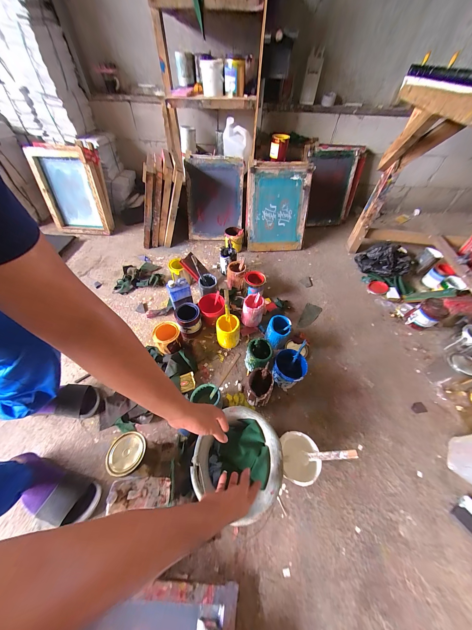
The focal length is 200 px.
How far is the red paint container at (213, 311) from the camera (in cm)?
99.2
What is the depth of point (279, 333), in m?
0.881
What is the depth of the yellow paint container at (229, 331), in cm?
92.7
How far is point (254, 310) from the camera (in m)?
0.953
